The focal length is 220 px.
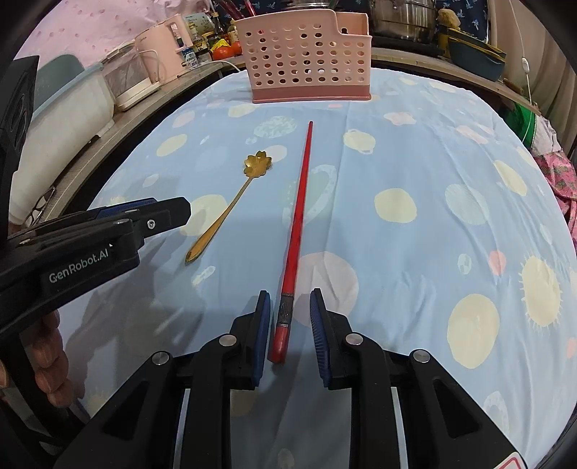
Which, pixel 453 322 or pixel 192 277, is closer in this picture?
pixel 453 322

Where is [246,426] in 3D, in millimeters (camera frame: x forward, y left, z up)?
(90, 24, -101)

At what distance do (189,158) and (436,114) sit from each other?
34.3 cm

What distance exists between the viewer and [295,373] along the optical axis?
0.345 feet

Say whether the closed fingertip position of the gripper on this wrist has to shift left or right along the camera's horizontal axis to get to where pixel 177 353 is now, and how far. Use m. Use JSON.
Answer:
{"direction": "left", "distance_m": 0.074}

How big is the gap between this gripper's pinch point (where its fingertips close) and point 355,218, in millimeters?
74

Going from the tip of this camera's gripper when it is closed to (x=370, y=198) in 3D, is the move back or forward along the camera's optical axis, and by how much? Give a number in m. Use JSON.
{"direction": "forward", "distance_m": 0.032}

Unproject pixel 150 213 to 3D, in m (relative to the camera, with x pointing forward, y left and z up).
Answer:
(0.104, 0.076, 0.016)

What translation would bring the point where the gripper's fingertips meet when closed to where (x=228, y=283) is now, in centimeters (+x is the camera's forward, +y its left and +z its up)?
(1.2, 4.2, 1.0)

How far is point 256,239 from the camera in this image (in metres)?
0.157

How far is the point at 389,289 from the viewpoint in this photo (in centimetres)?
12.2

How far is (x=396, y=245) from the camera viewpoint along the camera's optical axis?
0.448ft

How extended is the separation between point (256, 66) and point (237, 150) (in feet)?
0.528

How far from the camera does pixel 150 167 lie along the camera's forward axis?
24.9 centimetres

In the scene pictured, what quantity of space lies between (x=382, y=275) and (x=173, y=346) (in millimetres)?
142

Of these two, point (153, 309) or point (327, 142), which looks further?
point (327, 142)

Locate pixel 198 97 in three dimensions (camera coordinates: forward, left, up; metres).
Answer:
(0.380, 0.197, 0.313)

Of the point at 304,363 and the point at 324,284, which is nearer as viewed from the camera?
the point at 304,363

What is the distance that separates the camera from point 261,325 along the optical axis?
0.296 feet

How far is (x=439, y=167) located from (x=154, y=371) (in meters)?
0.247

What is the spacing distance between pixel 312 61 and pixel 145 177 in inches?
10.79

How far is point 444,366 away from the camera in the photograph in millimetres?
90

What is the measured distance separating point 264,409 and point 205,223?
143 millimetres

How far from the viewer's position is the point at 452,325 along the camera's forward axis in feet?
0.332

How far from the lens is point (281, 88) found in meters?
0.275

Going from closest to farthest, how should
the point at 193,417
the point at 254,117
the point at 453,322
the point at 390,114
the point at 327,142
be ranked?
the point at 193,417, the point at 453,322, the point at 327,142, the point at 390,114, the point at 254,117

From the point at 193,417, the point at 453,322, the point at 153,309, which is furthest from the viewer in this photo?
the point at 153,309
